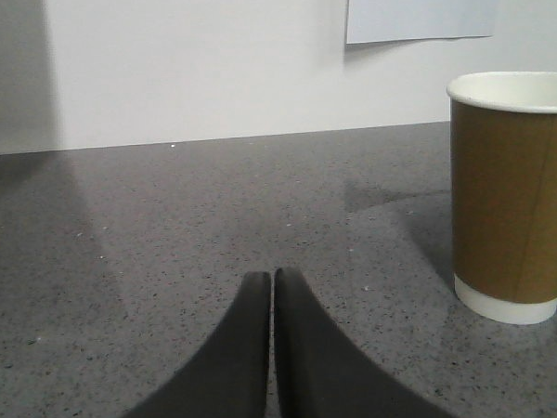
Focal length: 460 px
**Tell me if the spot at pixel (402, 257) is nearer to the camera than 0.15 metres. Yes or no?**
No.

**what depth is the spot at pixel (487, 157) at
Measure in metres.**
0.235 metres.

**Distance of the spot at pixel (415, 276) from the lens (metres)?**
0.312 metres.

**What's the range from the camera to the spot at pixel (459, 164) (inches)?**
10.2 inches.

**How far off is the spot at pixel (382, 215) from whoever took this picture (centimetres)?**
39.5 centimetres.

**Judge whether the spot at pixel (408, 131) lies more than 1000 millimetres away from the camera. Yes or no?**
No.

